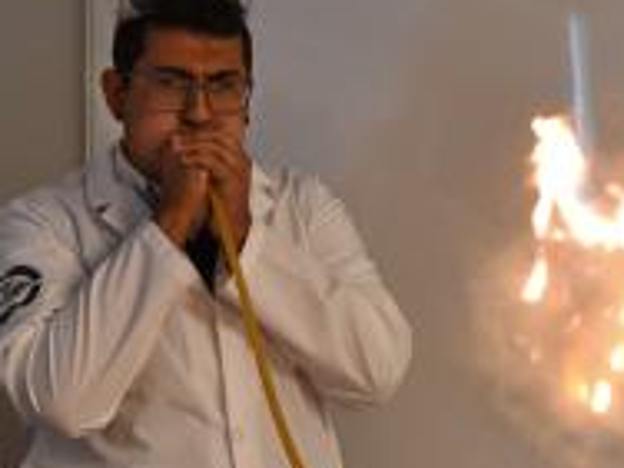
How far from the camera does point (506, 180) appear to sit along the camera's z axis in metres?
2.90

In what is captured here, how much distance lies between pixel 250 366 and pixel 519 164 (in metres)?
0.58

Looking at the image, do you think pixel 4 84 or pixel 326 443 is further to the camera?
pixel 4 84

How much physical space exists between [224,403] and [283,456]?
10 cm

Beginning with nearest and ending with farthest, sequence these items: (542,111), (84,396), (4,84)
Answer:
(84,396), (542,111), (4,84)

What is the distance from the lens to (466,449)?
2.90 m

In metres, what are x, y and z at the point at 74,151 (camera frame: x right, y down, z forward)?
(-0.39, -0.14, 3.32)

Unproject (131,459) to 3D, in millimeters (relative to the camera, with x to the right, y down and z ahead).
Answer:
(-222, 278, 2515)

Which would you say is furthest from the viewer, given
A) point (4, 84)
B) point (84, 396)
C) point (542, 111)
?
point (4, 84)

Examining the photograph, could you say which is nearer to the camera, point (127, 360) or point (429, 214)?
point (127, 360)

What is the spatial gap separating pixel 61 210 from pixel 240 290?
0.38m

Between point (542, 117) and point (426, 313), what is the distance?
0.34m

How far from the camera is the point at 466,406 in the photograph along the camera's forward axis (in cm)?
290

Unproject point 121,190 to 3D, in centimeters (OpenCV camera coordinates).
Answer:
(-25, -6, 267)

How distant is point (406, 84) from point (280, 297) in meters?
0.67

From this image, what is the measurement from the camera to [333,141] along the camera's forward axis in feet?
10.1

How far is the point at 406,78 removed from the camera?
3013mm

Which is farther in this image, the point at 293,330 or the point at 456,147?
the point at 456,147

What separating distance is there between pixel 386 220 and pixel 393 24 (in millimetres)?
298

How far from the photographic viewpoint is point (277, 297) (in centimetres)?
244

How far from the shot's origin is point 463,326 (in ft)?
9.55

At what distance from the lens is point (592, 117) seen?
2.84 meters

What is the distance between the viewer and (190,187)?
2.44 metres
